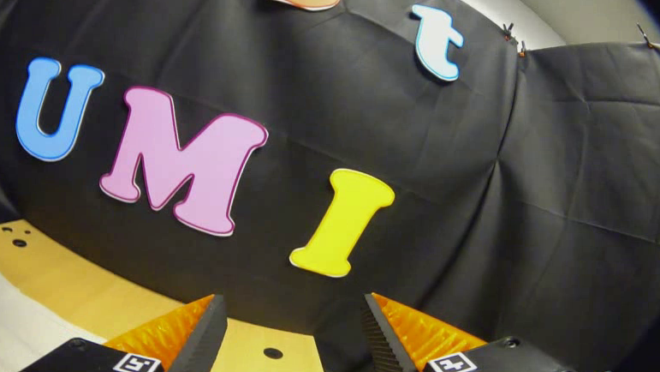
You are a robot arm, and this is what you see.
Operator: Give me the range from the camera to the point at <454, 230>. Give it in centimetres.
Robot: Roughly 72.3 centimetres.
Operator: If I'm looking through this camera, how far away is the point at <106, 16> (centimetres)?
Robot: Approximately 35.3 centimetres.
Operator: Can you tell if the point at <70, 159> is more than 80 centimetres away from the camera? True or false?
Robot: False.
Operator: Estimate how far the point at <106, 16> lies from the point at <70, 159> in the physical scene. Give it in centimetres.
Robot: It comes to 40.2 centimetres.
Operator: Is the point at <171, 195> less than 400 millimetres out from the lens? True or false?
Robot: False.
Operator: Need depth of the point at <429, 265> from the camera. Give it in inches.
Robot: I'd say 29.6 inches.
